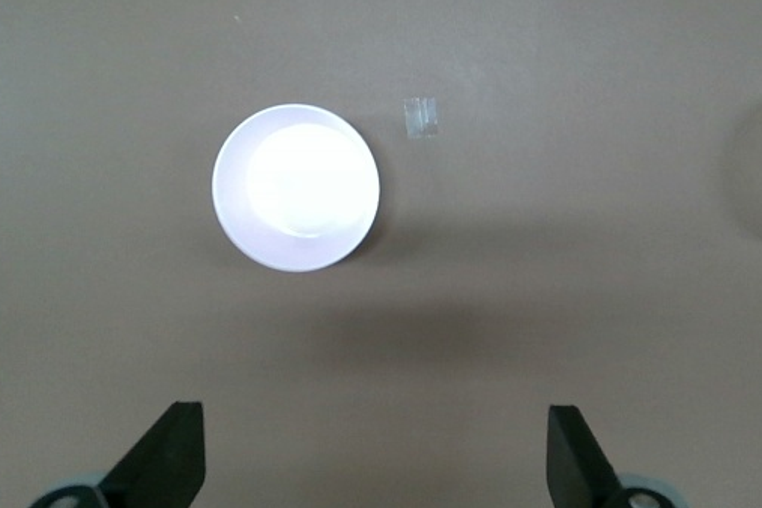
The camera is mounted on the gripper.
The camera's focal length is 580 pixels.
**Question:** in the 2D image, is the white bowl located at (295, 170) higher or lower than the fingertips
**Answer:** higher

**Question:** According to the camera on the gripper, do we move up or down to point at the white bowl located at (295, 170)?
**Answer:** up

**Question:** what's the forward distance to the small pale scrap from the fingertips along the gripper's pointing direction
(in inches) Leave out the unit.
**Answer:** 11.5

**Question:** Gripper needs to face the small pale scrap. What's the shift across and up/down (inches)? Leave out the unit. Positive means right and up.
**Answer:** [0.5, 4.1]

